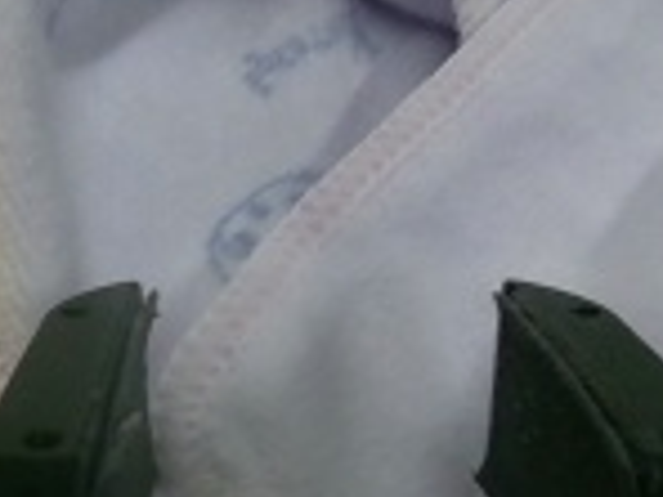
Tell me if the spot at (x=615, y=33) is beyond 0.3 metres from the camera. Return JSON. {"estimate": false}
